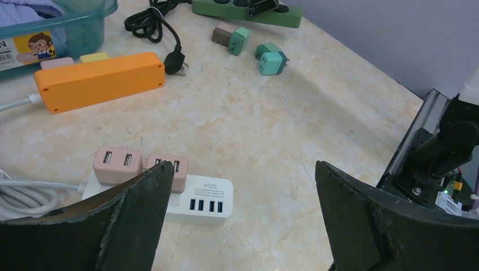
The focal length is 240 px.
Operator: Left of the end effector or right of it, where's the white power strip near [200, 206]?
Robot: left
Operator: In the direction the fingers point, how far is the black plug near [175, 65] ahead of the jaws, in inches? Just the number.
Robot: 10.4
Operator: how far sideways is the black plug near [175, 65] from the tool tip
I need it in inches. Just the number. Positive means right.
Robot: -4.4
Operator: camera to the white power strip near [200, 206] distance pls
I need it in inches. Just the number.
Robot: 10.7
